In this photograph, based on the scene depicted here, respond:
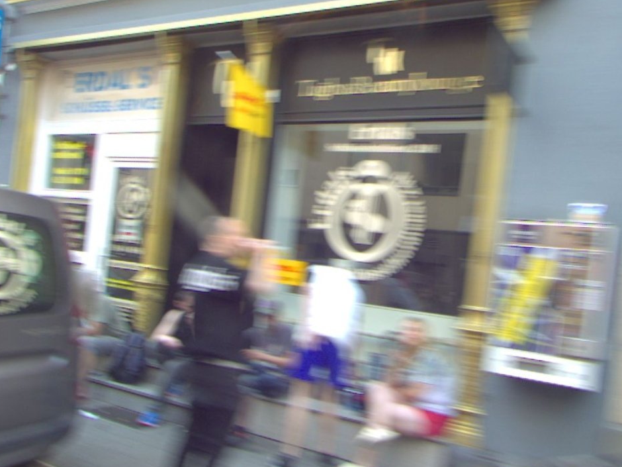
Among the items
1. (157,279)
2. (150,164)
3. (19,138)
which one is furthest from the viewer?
(19,138)

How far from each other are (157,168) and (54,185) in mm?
2138

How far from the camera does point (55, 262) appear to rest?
381 centimetres

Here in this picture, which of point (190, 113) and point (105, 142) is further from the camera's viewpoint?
point (105, 142)

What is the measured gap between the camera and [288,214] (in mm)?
6547

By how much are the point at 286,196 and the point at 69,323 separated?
299 centimetres

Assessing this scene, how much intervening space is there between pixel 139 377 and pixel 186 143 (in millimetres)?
2341

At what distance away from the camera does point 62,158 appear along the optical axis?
26.8 ft

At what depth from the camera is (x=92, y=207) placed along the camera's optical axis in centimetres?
759

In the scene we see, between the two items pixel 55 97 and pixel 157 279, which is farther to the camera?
pixel 55 97

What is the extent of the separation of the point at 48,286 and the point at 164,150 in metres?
3.12

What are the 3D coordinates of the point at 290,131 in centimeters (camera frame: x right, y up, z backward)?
(-19, 95, -651)

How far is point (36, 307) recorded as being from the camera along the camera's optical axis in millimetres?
3769

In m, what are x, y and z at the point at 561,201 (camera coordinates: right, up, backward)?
(1.75, 0.22, -4.53)

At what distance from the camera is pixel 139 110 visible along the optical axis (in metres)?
7.41

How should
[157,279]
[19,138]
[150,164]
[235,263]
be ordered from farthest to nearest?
1. [19,138]
2. [150,164]
3. [157,279]
4. [235,263]

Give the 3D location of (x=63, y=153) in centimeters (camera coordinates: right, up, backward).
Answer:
(-311, 95, -855)

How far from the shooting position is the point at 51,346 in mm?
3843

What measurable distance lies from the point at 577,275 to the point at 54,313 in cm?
320

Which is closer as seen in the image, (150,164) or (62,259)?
(62,259)

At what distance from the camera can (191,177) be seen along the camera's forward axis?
6.98 meters

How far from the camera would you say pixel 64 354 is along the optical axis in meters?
3.88

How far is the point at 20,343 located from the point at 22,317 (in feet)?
0.48
